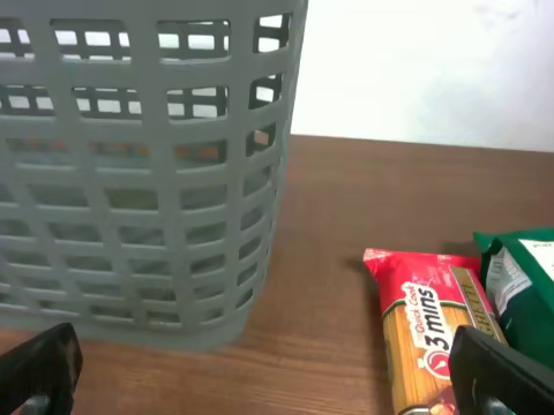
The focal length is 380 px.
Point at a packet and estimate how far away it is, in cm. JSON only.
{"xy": [432, 293], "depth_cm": 27.1}
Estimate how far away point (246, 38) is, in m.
0.127
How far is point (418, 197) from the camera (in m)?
0.448
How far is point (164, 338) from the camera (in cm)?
25.0
